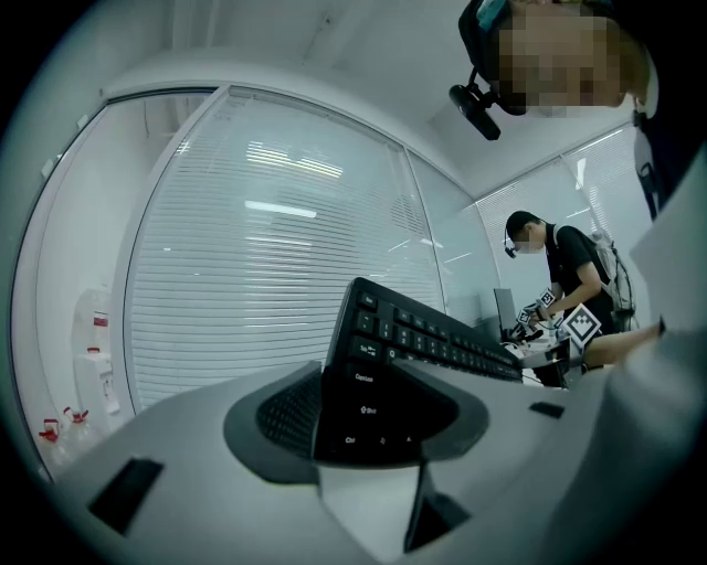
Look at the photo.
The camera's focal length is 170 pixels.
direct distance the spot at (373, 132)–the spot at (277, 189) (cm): 88.8
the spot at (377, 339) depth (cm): 10.0
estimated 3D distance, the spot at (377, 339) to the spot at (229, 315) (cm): 40.9
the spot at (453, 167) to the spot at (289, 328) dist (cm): 217.9
